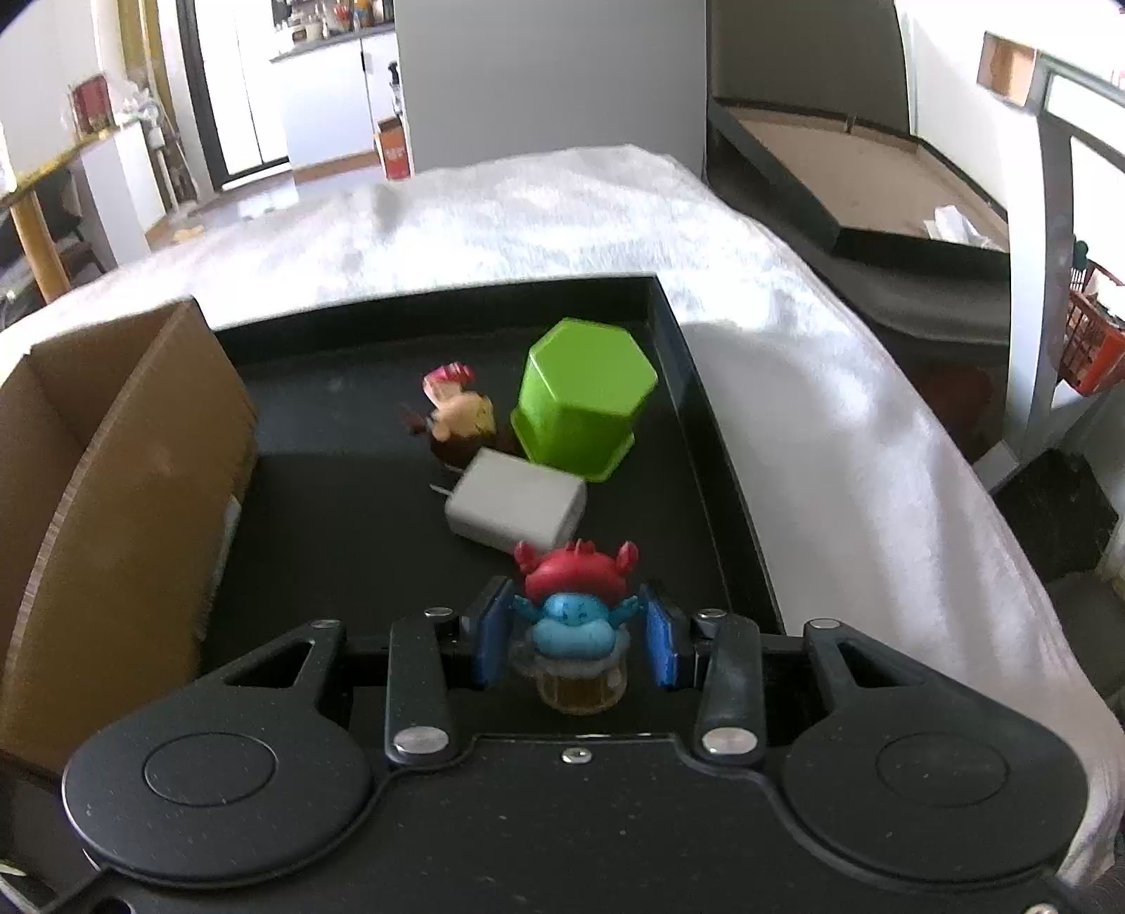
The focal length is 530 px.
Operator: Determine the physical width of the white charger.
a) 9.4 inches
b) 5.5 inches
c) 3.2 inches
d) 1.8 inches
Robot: d)
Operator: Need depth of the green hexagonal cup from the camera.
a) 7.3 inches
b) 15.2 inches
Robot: a)
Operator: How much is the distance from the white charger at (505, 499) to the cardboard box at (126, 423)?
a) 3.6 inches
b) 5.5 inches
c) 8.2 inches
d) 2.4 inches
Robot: b)
